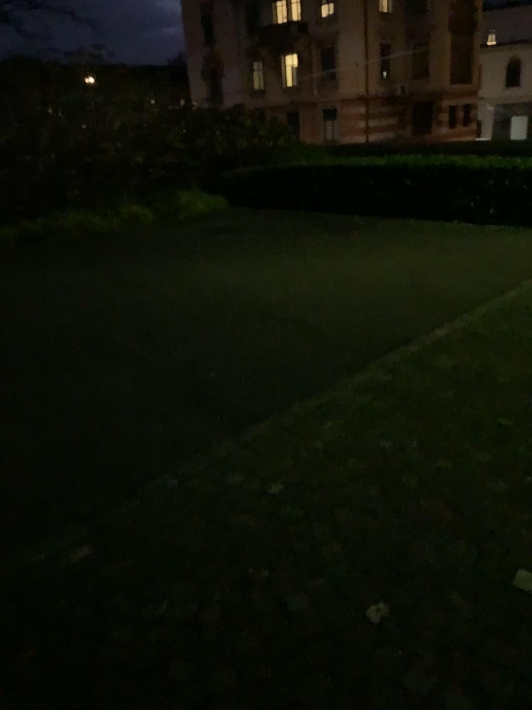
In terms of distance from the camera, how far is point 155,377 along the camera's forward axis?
11.9 feet

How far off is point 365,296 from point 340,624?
3.45 metres

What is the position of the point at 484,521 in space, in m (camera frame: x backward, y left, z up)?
(-2.17, -0.80, -0.63)

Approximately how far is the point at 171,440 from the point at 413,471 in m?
1.14

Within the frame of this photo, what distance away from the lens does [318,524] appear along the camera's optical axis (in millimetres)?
2211

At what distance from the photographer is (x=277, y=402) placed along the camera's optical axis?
3.20m

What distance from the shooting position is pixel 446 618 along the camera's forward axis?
1759 mm

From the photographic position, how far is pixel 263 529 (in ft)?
7.21

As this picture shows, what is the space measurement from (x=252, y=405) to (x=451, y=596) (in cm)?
157

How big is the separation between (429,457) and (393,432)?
0.26 meters

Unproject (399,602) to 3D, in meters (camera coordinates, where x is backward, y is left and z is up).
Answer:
(-1.83, -0.41, -0.78)

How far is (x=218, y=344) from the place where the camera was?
4102mm

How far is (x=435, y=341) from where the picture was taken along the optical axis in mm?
3914

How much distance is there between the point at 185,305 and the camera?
196 inches

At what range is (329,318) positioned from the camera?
14.6 ft

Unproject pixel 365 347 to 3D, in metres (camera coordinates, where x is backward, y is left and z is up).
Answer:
(-3.90, -0.66, 0.00)

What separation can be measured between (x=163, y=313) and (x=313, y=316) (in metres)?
1.22
